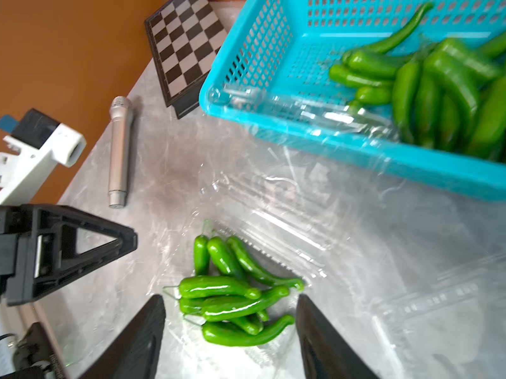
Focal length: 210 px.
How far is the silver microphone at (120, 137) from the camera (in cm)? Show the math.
Physical span ~ 22.8 cm
Endpoints: (120, 208), (121, 96)
Apparent span = sqrt((121 - 120)**2 + (208 - 96)**2) = 112 px
Distance from the camera = focal length * physical span / apparent span = 210 * 22.8 / 112 = 42.8 cm
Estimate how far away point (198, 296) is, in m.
0.249
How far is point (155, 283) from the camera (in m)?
0.327
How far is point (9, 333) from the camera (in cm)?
38.3
